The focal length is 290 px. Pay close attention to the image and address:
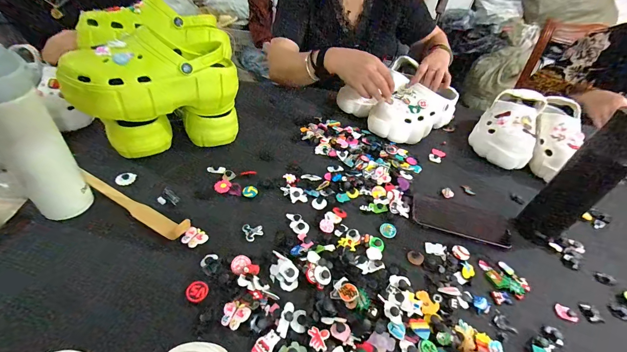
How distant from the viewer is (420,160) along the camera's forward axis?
64.0 centimetres

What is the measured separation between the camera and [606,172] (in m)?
0.408

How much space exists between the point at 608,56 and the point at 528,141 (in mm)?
677

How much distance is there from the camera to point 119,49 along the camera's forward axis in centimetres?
42.9

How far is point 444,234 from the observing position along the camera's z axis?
19.17 inches

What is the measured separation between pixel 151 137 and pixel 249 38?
2.099 meters

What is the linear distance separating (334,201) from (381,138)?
23.5 cm

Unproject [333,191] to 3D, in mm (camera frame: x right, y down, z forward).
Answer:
(37, 28, 525)

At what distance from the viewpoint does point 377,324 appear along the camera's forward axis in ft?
1.172

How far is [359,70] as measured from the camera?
1.989 ft

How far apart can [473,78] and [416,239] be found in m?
2.409

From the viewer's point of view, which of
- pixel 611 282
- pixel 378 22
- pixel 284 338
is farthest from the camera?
pixel 378 22

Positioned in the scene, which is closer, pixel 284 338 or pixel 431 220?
pixel 284 338

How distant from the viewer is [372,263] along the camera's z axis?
423mm

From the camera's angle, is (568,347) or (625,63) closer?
(568,347)

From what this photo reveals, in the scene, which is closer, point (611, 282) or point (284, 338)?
point (284, 338)

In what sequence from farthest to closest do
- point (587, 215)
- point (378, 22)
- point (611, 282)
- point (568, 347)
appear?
1. point (378, 22)
2. point (587, 215)
3. point (611, 282)
4. point (568, 347)

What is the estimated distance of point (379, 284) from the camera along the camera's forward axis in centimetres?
39.6

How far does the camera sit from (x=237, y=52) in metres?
2.226

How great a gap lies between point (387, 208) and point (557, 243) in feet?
0.985

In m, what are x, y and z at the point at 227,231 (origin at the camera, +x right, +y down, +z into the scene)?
(-0.127, 0.082, 0.427)

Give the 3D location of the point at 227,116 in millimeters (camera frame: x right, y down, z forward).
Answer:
(-166, -115, 556)

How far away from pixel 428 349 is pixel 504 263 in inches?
8.32
